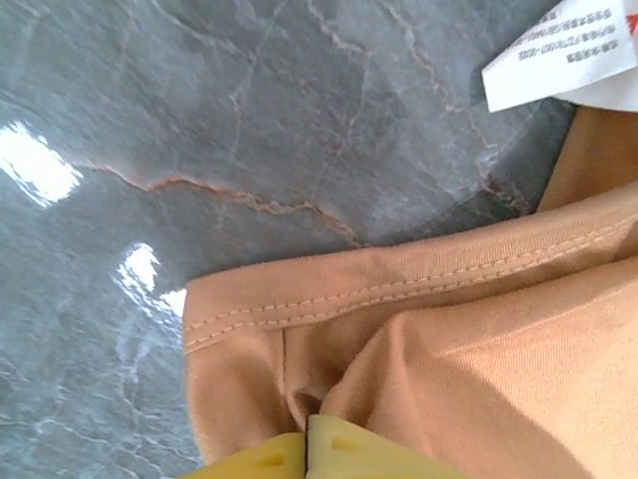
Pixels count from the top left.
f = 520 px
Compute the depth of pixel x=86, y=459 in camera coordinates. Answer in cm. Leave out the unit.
12.6
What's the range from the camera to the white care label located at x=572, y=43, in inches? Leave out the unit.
4.0
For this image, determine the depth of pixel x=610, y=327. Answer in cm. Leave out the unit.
11.6
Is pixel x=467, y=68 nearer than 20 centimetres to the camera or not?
Yes.
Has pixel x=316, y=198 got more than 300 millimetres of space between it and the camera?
No.
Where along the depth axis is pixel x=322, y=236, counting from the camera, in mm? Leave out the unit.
112
